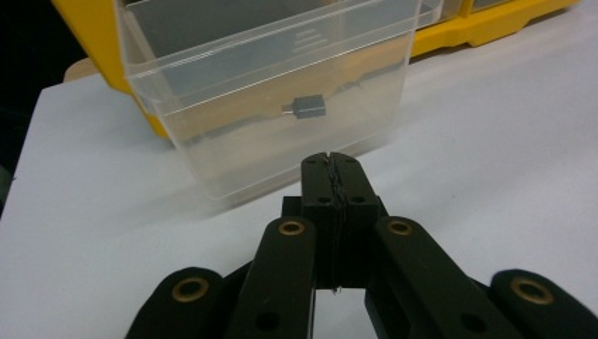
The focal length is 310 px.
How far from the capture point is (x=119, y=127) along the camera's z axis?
9.55 inches

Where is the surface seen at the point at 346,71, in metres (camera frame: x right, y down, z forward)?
(0.021, -0.044, 0.137)

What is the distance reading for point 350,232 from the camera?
7.9cm

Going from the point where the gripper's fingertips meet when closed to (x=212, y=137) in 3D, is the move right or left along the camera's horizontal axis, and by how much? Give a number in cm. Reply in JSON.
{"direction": "left", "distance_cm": 4.6}

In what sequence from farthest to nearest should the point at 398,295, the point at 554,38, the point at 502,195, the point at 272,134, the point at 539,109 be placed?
the point at 554,38 → the point at 539,109 → the point at 502,195 → the point at 272,134 → the point at 398,295

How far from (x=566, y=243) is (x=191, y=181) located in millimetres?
209

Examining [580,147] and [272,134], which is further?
[580,147]

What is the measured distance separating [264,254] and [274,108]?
3.31 inches

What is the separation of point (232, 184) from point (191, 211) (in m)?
0.044

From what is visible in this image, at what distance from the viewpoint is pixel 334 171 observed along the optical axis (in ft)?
0.318

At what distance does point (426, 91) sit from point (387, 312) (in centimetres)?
20.3

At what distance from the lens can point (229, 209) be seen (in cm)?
18.1

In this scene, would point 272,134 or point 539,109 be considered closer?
point 272,134

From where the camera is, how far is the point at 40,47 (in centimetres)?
94.6

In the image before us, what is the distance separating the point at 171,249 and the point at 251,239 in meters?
0.045

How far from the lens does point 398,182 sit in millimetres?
181

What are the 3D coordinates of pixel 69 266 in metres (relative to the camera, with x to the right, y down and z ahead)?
(-0.126, 0.053, 0.167)

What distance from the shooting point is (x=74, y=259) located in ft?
0.557

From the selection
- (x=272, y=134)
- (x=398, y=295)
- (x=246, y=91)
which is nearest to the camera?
(x=398, y=295)

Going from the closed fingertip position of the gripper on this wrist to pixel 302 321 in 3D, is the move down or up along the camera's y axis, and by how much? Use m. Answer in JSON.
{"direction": "down", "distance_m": 0.016}

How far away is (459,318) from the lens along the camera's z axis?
0.159 ft

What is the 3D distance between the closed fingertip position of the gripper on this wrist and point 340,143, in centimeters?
6.7

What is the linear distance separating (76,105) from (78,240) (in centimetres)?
15.1

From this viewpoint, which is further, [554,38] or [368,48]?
[554,38]

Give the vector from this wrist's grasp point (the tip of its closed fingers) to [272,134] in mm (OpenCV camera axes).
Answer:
(-22, -24, 33)

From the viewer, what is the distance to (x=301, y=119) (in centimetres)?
14.8

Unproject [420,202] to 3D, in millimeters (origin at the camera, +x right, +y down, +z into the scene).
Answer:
(68, 18, 171)
